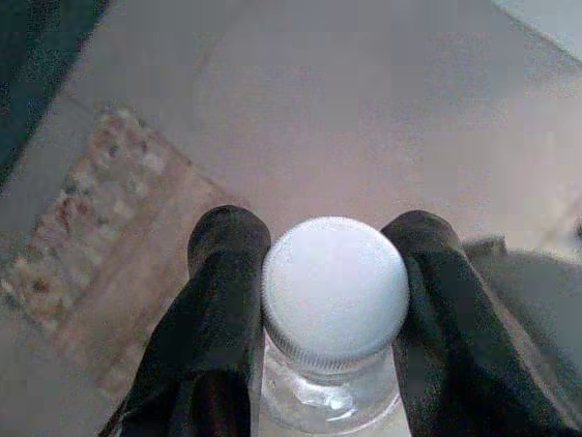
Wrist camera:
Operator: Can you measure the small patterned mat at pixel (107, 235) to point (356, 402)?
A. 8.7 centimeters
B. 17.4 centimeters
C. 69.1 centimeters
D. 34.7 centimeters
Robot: C
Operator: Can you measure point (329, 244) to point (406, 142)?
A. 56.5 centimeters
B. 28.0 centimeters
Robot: A
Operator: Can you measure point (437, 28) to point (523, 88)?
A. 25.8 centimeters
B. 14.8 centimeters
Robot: B
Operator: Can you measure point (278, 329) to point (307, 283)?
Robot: 1.0 centimeters
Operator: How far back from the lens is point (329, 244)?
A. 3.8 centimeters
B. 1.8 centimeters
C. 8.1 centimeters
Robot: C
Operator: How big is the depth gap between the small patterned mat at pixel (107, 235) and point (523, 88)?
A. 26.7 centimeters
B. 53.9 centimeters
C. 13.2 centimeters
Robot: C
